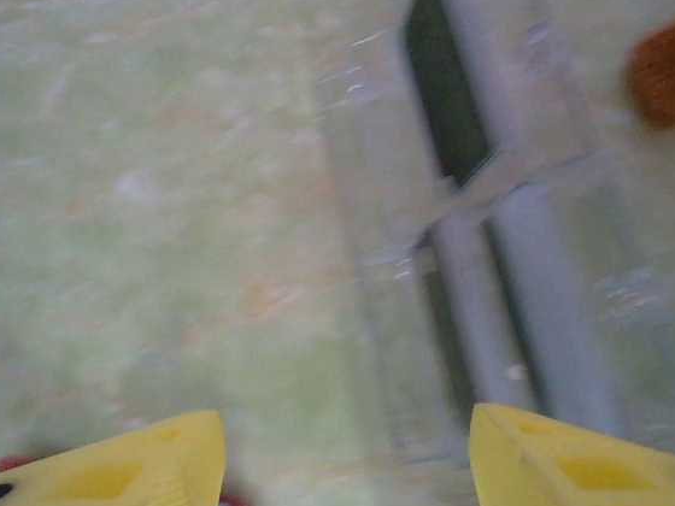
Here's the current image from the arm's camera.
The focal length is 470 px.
**Tell me the depth offset from pixel (623, 98) to pixel (129, 177). [centimetres] Tell me briefly.**
Depth difference is 5.8 cm.

**Tell me the depth offset from pixel (500, 480) to pixel (312, 415). [centimetres] Tell me briefly.**
Depth difference is 17.8 cm.

**Tell me the depth offset from pixel (154, 494) to pixel (213, 198). [centimetres] Tell me briefly.**
Depth difference is 22.7 cm.

**How far back from the lens is pixel (631, 365), in centimetres? Tell me briefly.**
Looks like 22.7 cm.

**What's the 3D distance pixel (213, 198) to pixel (623, 98), in centimetres? Tell me briefly.**
Close to 23.9 cm.

